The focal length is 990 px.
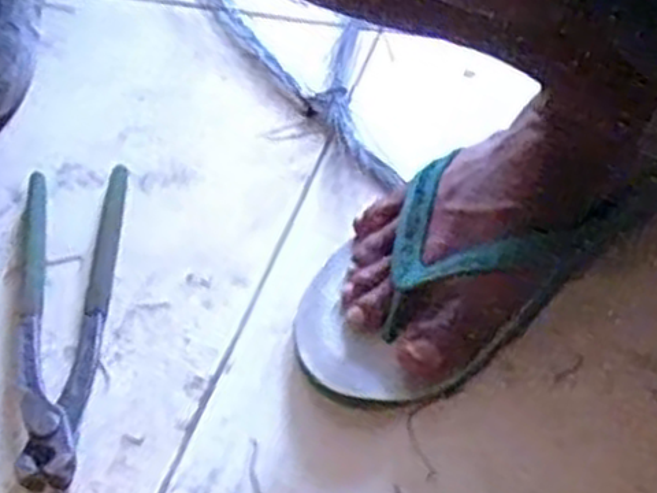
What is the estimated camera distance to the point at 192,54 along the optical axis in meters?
0.741

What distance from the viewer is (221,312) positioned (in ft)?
1.916

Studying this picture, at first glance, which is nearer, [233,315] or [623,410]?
[623,410]

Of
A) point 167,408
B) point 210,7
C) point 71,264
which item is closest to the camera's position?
point 167,408

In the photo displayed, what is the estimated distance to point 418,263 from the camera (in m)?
0.539

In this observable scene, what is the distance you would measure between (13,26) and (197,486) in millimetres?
386

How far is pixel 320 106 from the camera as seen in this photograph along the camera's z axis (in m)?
0.676

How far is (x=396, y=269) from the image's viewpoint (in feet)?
1.781

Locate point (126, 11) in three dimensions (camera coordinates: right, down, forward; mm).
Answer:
(-158, -184, 779)

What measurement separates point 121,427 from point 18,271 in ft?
0.429

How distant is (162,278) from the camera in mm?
602

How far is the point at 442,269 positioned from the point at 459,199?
46 millimetres

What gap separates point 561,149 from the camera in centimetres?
54.6

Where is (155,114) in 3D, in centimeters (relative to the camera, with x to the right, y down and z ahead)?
(-12.2, -9.3, 70.4)

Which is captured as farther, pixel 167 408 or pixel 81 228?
pixel 81 228

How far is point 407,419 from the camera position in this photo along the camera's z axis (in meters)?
0.519

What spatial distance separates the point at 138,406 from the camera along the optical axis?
1.790 ft

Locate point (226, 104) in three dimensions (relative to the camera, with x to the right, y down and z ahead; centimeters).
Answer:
(-7.1, -10.0, 69.9)

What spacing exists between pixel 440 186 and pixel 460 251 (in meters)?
0.049

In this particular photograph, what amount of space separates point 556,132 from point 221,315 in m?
0.218

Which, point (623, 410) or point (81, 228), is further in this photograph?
point (81, 228)

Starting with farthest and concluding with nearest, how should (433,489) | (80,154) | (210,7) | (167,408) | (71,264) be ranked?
(210,7) > (80,154) > (71,264) > (167,408) > (433,489)

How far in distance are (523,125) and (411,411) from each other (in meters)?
0.169
